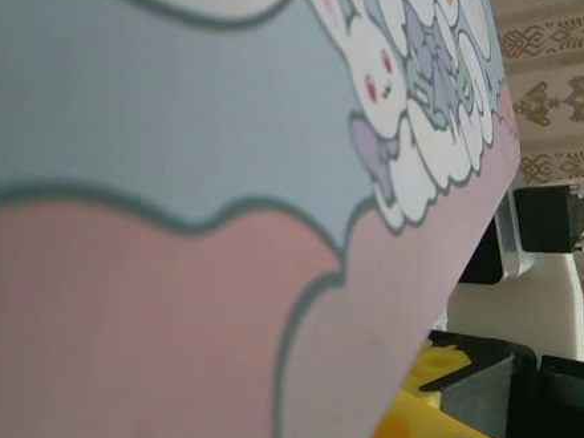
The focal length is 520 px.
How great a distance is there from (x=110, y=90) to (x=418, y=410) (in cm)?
5.9

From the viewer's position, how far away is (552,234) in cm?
17.5

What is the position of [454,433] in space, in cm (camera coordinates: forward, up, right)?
(6.8, -2.7, 2.1)

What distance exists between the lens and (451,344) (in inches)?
6.69

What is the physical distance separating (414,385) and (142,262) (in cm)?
11.6

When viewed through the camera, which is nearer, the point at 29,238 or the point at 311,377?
the point at 29,238

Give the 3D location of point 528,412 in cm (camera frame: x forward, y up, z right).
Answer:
(17.0, -6.2, 7.6)

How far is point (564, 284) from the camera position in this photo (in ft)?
0.60

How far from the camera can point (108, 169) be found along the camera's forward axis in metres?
0.04

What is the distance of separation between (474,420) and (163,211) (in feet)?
0.42

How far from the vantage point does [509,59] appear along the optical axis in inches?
22.72

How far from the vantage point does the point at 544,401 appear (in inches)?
6.68

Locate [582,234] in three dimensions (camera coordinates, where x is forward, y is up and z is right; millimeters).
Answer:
(178, -5, 98)

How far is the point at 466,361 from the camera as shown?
154mm

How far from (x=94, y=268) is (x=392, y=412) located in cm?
4.9

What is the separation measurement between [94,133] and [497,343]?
0.515 ft

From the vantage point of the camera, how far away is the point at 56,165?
0.121 feet

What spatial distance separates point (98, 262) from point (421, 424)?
5.2 cm

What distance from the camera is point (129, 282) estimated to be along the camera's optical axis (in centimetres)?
3.9
